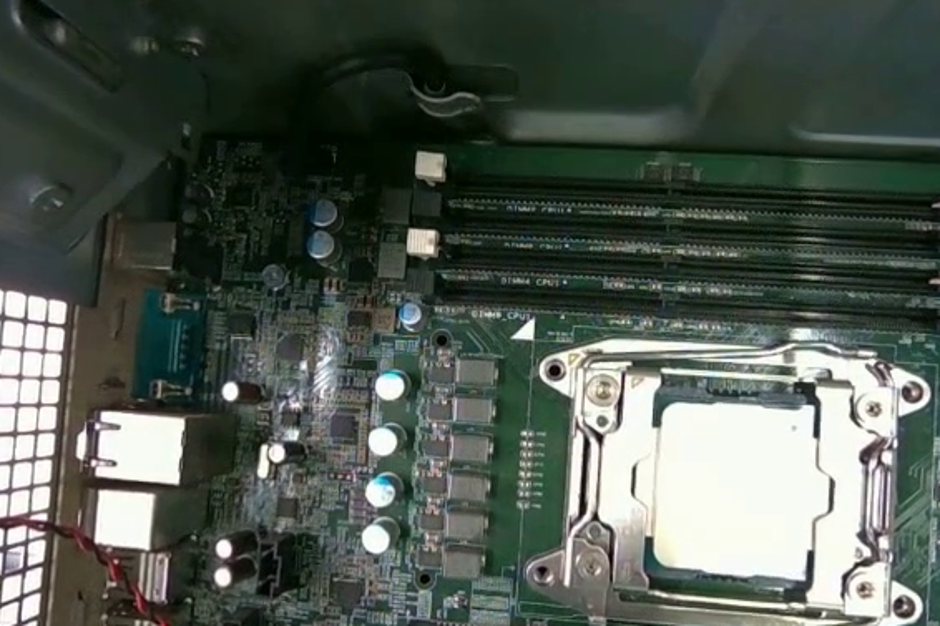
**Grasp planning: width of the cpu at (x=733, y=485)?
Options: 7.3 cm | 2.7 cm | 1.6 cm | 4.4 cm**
4.4 cm

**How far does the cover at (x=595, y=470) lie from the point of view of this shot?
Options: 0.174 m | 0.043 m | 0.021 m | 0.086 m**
0.174 m

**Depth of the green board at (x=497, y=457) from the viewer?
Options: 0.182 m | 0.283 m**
0.182 m

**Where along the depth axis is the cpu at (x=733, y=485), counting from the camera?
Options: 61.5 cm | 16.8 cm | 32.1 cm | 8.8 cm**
16.8 cm

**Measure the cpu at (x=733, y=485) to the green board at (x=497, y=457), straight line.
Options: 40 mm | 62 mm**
62 mm

